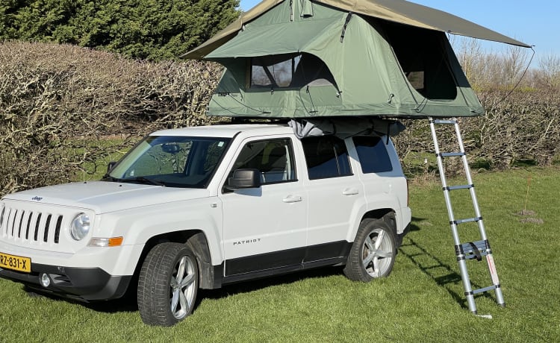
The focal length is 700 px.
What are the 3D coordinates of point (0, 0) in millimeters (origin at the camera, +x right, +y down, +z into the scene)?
(-10782, -6607, 27094)

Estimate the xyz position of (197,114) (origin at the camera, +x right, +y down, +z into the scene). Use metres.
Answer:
(-1.72, -1.19, 14.68)

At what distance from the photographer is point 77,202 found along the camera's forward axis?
6.27 metres

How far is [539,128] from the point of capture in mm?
23391

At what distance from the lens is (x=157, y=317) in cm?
630

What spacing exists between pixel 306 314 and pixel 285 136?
6.54 ft

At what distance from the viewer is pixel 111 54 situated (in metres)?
20.3

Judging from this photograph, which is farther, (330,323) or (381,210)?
(381,210)

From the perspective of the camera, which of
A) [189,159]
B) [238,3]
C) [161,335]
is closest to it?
[161,335]

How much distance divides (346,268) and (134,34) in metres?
26.1

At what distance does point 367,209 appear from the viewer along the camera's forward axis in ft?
27.5

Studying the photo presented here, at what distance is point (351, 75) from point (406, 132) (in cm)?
1124

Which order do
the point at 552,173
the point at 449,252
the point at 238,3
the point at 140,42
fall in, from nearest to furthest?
1. the point at 449,252
2. the point at 552,173
3. the point at 140,42
4. the point at 238,3

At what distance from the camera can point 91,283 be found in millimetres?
6012

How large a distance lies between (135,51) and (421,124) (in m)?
17.2

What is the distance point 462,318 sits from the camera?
705 cm

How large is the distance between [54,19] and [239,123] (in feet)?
72.1

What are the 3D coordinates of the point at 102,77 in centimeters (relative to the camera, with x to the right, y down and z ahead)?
(-319, -168, 1262)

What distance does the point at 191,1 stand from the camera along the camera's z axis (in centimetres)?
3719

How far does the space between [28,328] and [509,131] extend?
1862cm

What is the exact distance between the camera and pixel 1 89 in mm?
10602

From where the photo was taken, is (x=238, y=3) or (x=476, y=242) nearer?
(x=476, y=242)

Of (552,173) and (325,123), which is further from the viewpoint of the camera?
(552,173)
